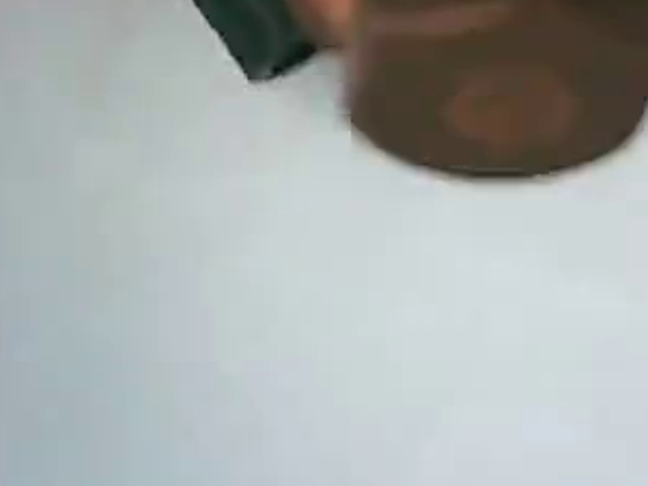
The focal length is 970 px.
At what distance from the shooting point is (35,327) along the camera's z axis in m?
0.27

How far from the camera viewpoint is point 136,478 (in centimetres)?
27.3

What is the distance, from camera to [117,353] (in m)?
0.28

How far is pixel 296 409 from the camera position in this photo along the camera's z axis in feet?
0.95

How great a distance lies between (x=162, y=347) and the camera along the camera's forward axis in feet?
0.92

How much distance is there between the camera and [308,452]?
0.29 meters

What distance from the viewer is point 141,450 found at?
10.78 inches
